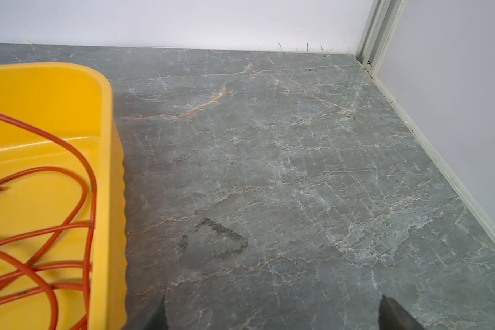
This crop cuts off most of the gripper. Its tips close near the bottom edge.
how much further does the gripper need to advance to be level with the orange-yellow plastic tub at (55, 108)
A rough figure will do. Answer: Around 0.14 metres forward.
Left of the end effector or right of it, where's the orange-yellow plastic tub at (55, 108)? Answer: Hmm, left.
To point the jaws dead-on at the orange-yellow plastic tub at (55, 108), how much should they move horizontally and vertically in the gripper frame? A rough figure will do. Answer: Move 0.17 metres left and 0.04 metres up.
